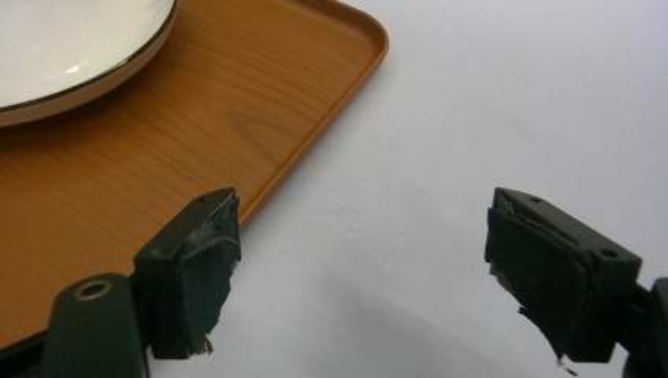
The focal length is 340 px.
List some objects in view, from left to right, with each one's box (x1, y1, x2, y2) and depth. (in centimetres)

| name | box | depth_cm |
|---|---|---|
| brown wooden tray | [0, 0, 388, 346] | 19.9 |
| white bowl | [0, 0, 178, 126] | 20.2 |

